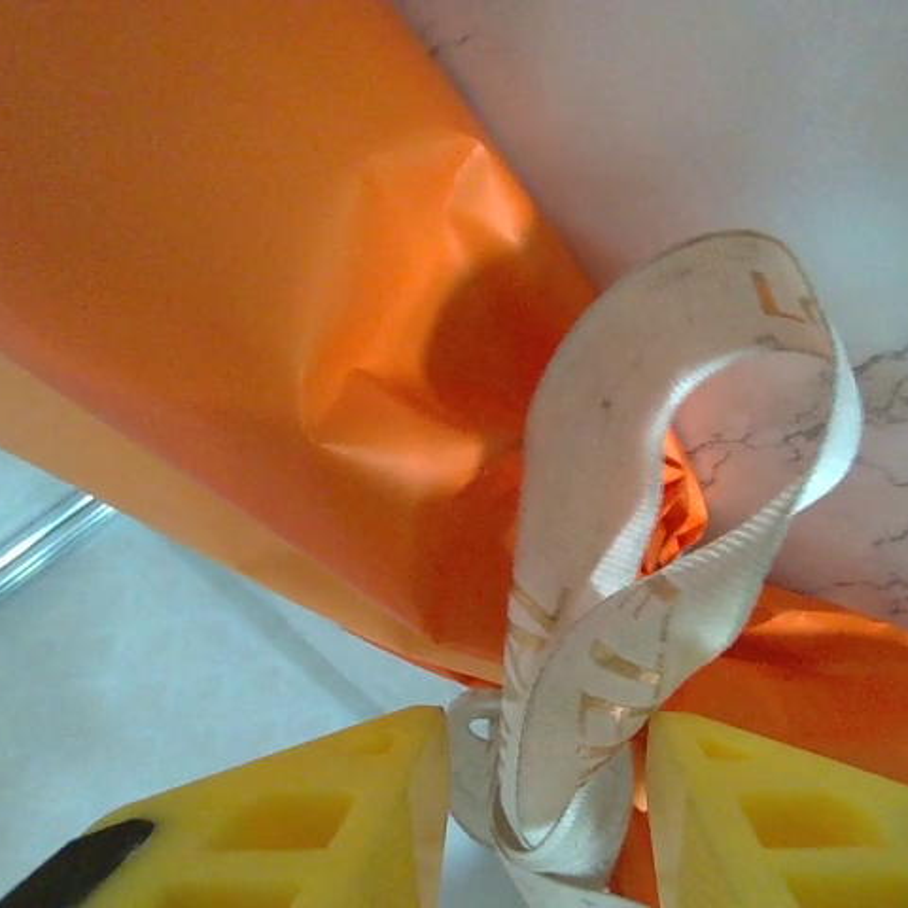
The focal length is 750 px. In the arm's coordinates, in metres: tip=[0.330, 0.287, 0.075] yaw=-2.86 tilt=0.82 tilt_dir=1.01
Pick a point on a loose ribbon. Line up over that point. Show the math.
Loose ribbon: pixel (640, 436)
Spot straight below the gripper: (558, 735)
Error right in the image ≈ -0.009 m, after correcting for the viewing angle (in raw pixels, the point is right of the landing spot)
Error up in the image ≈ 0.029 m
Image right, in the arm's axes = (cos(yaw), sin(yaw)) = (cos(-2.86), sin(-2.86)) = (-0.961, -0.278)
Image up, in the arm's axes = (-sin(yaw), cos(yaw)) = (0.278, -0.961)
Move = error right · image right + error up · image up = -0.009 · (-0.961, -0.278) + 0.029 · (0.278, -0.961) = (0.017, -0.025) m
Goal = tip + move = (0.330, 0.287) + (0.017, -0.025) = (0.347, 0.262) m
Length of the move = √(0.017² + (-0.025)²) = 0.030 m
Lined up to begin with (within 0.02 m)? 0.030 ≥ 0.02, so no
